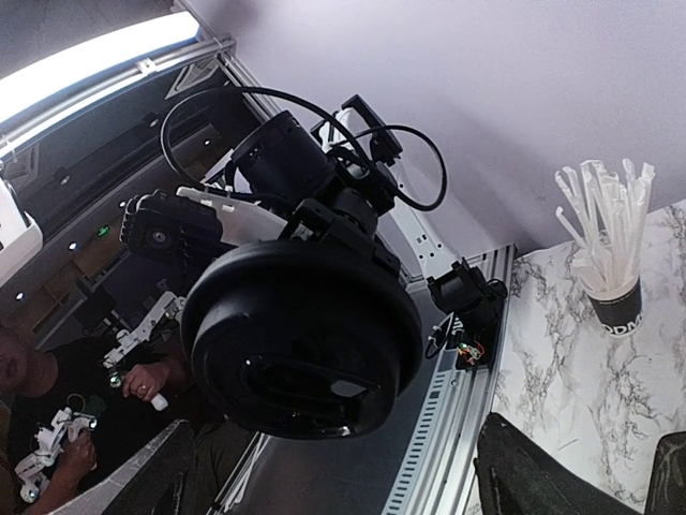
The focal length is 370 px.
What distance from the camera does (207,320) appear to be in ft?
0.367

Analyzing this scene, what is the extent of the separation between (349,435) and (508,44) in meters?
0.616

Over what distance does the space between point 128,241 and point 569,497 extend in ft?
0.696

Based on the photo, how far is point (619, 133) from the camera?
48.8cm

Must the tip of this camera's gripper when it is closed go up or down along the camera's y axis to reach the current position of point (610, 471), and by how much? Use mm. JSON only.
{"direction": "down", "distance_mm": 187}

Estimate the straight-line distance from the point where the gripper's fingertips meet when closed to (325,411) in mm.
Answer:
35

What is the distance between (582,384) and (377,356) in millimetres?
447

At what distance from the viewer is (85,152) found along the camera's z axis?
127.83 inches

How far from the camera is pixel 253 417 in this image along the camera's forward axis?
0.438ft

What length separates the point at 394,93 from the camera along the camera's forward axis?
64.0cm

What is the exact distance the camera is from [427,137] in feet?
2.153

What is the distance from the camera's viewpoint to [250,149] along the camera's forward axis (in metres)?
0.244

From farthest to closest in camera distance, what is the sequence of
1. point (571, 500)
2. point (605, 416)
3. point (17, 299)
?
point (17, 299), point (605, 416), point (571, 500)

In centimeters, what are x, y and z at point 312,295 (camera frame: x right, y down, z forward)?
(-0.6, 1.2, 11.0)

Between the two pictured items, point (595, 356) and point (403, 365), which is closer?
point (403, 365)

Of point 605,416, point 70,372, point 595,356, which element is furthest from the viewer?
point 70,372

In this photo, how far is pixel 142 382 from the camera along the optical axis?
904mm

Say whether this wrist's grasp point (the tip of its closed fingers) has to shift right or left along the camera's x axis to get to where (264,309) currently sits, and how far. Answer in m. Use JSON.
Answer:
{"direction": "left", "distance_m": 0.021}

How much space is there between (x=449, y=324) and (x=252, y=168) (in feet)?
1.784

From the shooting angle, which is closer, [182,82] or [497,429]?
[497,429]

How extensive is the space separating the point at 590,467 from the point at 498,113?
56.3 centimetres

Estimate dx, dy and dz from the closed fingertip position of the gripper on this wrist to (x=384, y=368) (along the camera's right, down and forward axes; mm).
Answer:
(15, -16, 18)

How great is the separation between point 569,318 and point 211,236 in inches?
21.33

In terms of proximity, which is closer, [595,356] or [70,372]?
[595,356]

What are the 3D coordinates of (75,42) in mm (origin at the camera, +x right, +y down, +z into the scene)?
(-370, -304, 378)

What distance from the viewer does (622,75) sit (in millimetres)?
429

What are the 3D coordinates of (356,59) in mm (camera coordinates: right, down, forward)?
(41, -364, 625)
